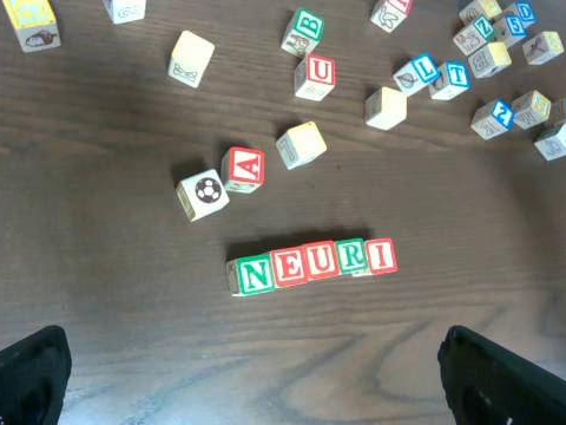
> Pick the farther one: pixel (433,57) or pixel (58,315).
pixel (433,57)
> What's the range from the camera to pixel (260,159), in cm?
32.4
> Verify: pixel (464,357) has smaller depth from the camera than pixel (106,100).
yes
> Looking at this photo, what's the depth of pixel (346,246), in cm?
34.0
